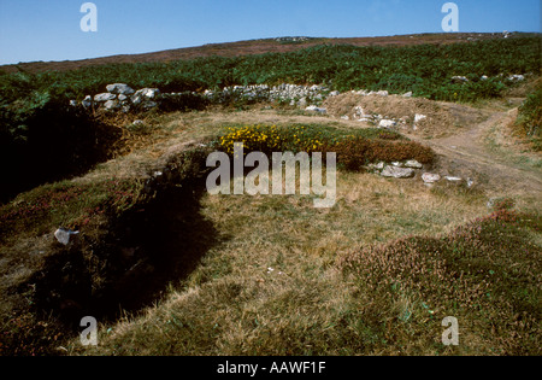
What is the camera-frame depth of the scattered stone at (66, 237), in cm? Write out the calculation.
Opposite edges: (53, 232), (79, 232)
Real size parallel to the image plane: about 36.2 cm
Size in pixels = 79 - 53 = 26 px
Focal length: about 280 px
Distance from the camera = focal length * real size / size in pixels = 280 * 36.2 / 26 = 389.8 cm
